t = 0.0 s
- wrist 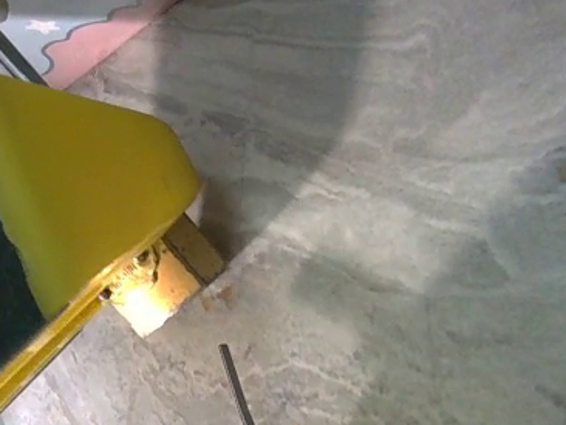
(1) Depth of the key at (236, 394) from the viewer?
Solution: The depth is 11.0 cm.
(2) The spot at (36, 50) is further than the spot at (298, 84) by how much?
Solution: 3.5 cm, approximately.
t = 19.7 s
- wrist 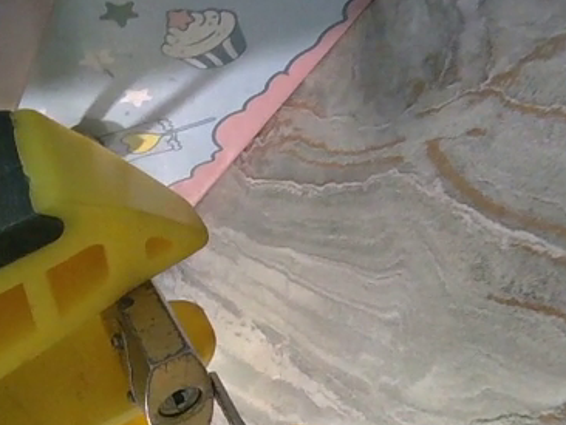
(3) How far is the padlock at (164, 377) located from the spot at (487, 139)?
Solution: It comes to 6.4 cm.
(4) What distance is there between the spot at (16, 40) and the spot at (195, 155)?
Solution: Around 5.9 cm.
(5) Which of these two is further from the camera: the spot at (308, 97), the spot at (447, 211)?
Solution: Probably the spot at (308, 97).
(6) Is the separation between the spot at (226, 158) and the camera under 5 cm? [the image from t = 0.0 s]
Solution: no
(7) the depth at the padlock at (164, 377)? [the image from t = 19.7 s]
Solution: Its depth is about 9.0 cm.
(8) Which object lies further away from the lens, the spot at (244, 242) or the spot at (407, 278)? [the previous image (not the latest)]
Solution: That would be the spot at (244, 242).
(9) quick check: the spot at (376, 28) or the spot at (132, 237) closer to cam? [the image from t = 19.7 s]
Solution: The spot at (132, 237) is the nearer one.
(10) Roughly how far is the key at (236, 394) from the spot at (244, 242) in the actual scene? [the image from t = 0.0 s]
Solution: My estimate is 2.8 cm.
